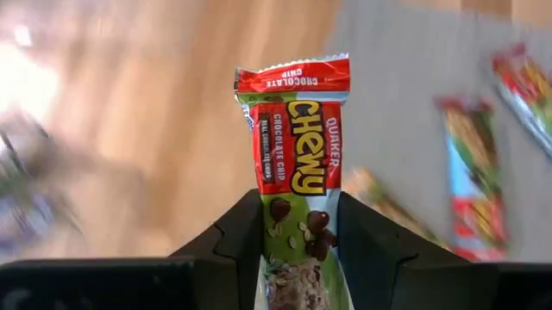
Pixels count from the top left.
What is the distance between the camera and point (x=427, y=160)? 23.3 centimeters
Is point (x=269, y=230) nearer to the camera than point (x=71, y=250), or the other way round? point (x=269, y=230)
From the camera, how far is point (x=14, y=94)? 28.1 centimeters
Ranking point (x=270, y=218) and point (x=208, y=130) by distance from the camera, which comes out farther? point (x=208, y=130)
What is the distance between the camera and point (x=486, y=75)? 24.3 centimeters
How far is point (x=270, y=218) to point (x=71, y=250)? 24.5 centimeters
